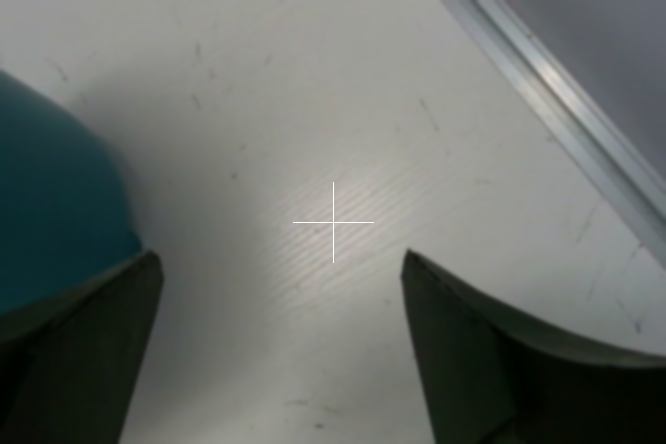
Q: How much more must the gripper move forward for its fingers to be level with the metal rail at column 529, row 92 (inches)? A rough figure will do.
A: 7
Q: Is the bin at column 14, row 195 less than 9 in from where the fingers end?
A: yes
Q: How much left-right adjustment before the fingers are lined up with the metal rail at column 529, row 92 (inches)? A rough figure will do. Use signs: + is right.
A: 6
